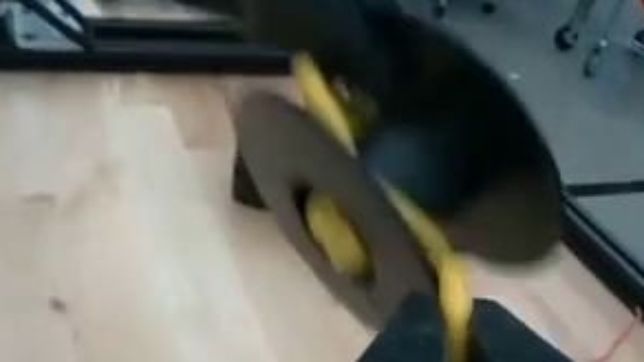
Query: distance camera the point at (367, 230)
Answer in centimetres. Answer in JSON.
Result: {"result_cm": 14.1}
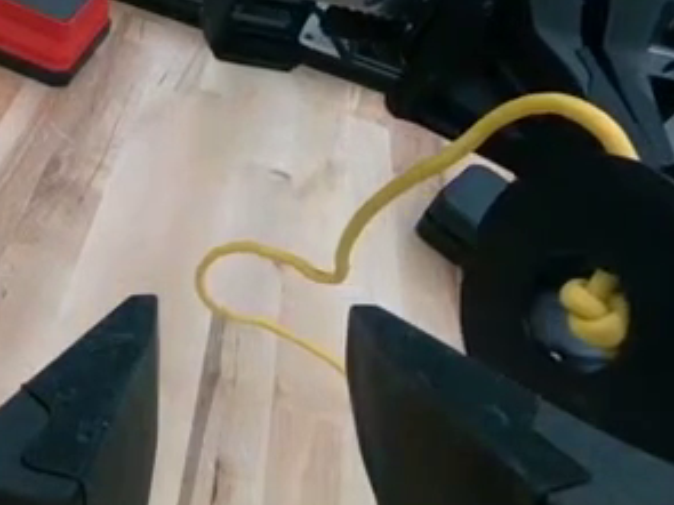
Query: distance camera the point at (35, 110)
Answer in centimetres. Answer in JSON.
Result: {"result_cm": 51.2}
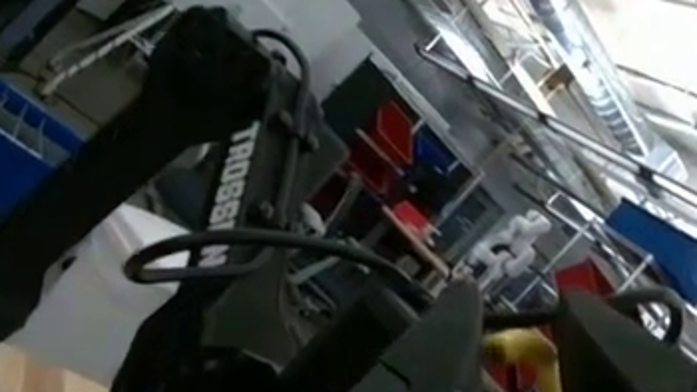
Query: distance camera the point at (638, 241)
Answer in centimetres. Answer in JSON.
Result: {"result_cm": 295.3}
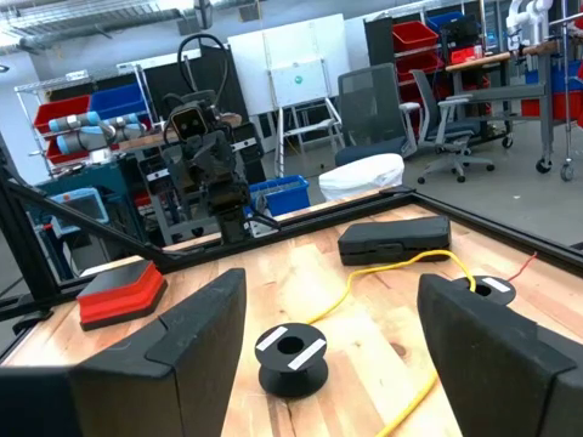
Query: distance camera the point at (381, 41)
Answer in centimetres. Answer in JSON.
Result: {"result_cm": 433.2}
